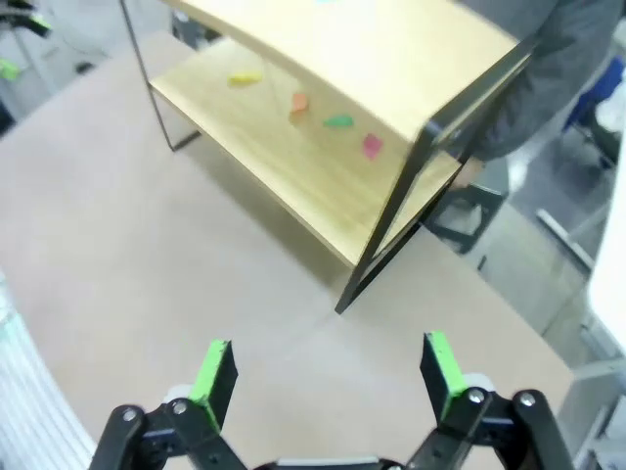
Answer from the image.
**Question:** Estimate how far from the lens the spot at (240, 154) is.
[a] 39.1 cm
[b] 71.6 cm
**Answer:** [a]

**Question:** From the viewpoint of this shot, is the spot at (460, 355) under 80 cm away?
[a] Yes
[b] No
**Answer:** [a]

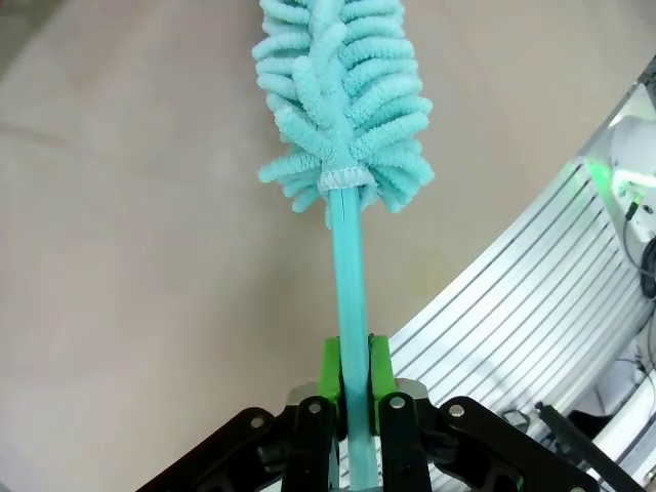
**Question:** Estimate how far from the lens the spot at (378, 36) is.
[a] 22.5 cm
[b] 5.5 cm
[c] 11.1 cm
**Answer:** [c]

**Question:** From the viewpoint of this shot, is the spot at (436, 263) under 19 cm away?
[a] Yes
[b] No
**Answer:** [b]

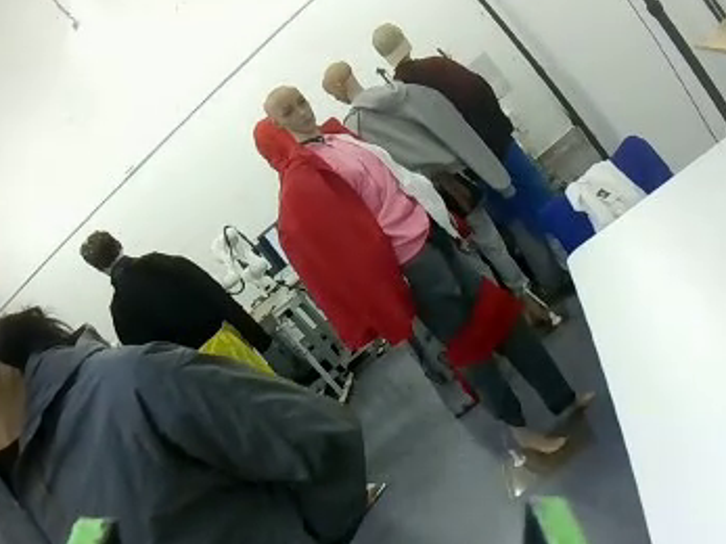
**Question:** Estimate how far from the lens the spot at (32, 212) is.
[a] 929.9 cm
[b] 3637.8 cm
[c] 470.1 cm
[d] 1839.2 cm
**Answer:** [c]

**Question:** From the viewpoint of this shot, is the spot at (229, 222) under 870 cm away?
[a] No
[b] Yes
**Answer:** [b]

